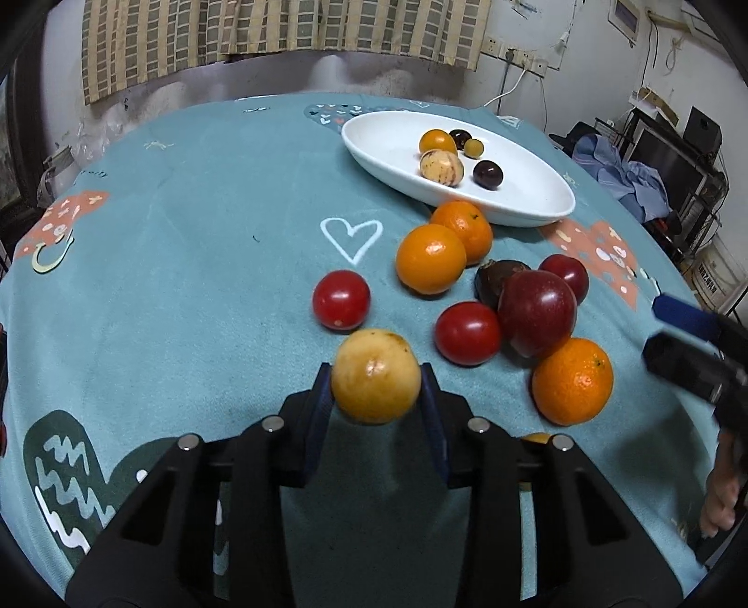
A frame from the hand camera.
In the photo, the yellow fruit located at x=375, y=379 appears, relative to the white plate located at x=533, y=195, more to the left.
Considering only the image's vertical axis, the way the white plate located at x=533, y=195 lies from the small red tomato located at x=466, y=332 is up.
Pushing the white plate located at x=533, y=195 to the small red tomato located at x=466, y=332 moves it, in depth from the camera, closer
The translation of the white plate located at x=533, y=195 that puts it where the dark brown fruit located at x=486, y=174 is, in camera coordinates, is 2.8 in left, 0.2 in up and 1.1 in back.
From the small red tomato located at x=466, y=332, the spot where the yellow fruit located at x=375, y=379 is lies, in the camera's frame, 1.7 in left, 0.5 in down and 1.2 in back.
